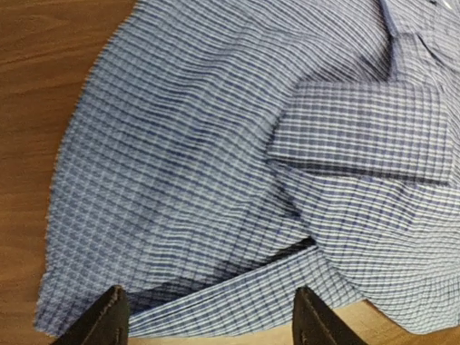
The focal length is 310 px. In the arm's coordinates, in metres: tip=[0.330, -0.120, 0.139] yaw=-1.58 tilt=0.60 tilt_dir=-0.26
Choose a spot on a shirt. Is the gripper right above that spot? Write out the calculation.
Shirt: at (278, 133)
Where the gripper would land: (180, 243)
Error right in the image ~ 0.075 m
Error up in the image ~ 0.084 m
Image right, in the arm's axes = (cos(yaw), sin(yaw)) = (cos(-1.58), sin(-1.58)) = (-0.009, -1.000)
Image up, in the arm's axes = (-sin(yaw), cos(yaw)) = (1.000, -0.009)
Move = error right * image right + error up * image up = 0.075 * (-0.009, -1.000) + 0.084 * (1.000, -0.009) = (0.083, -0.076) m
New position = tip + move = (0.330, -0.120) + (0.083, -0.076) = (0.413, -0.196) m
Distance to move = sqrt(0.083**2 + (-0.076)**2) = 0.113 m
Lined up (within 0.02 m)? 0.113 >= 0.02, so no
